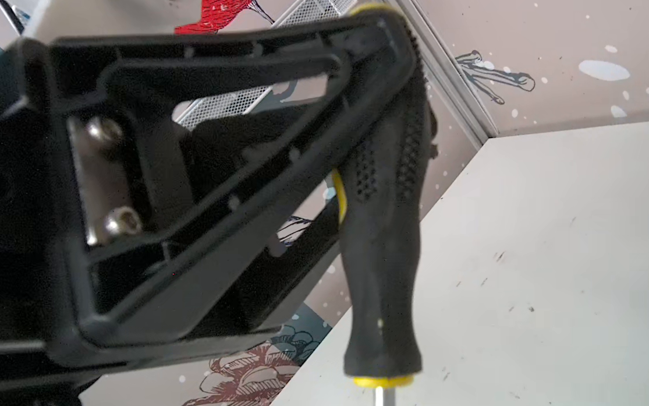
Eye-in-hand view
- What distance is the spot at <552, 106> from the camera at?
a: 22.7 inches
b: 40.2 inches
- a
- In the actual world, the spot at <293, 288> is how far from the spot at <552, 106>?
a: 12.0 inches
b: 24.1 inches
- b
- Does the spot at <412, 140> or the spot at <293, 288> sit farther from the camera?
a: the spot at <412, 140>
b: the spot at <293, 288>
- b
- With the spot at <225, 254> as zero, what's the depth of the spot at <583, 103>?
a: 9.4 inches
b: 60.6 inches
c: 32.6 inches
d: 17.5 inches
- d
